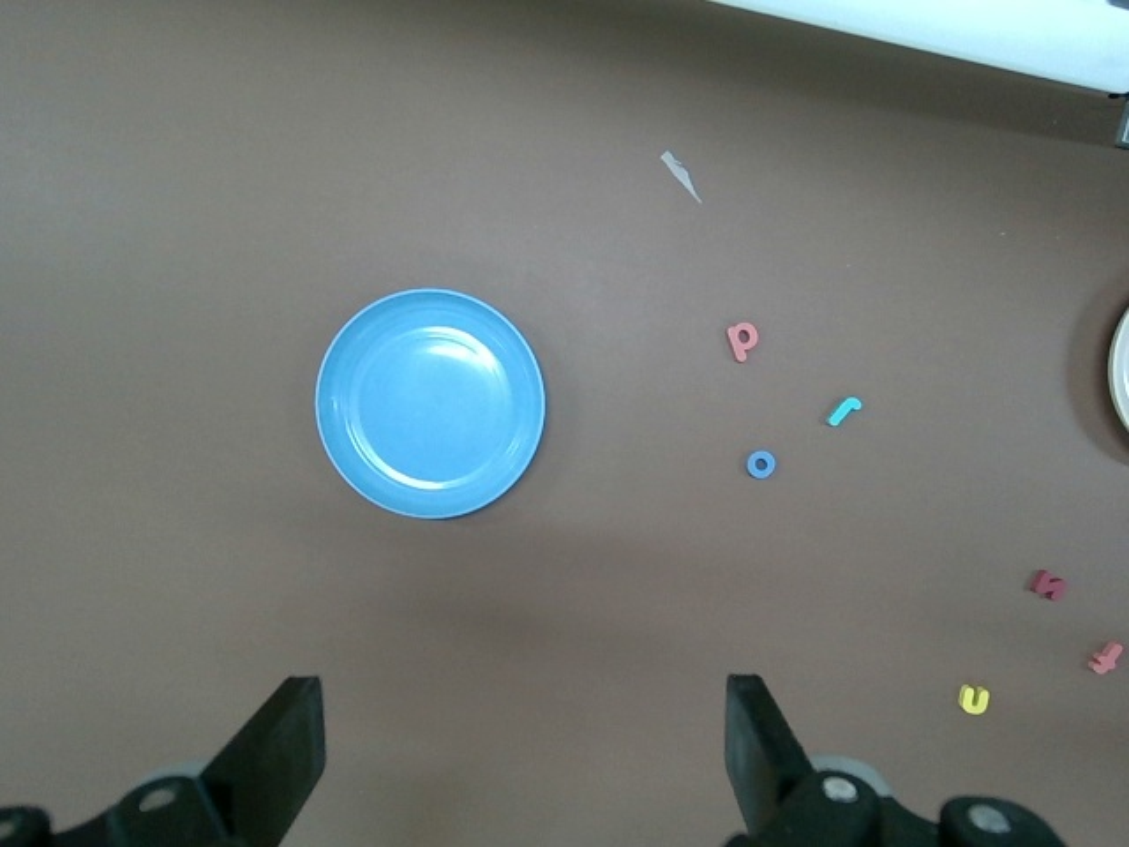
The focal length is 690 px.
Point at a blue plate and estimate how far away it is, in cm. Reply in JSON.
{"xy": [429, 404], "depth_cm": 60.7}
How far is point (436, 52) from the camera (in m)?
0.588
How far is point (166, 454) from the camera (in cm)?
61.2
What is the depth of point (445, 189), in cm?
59.8
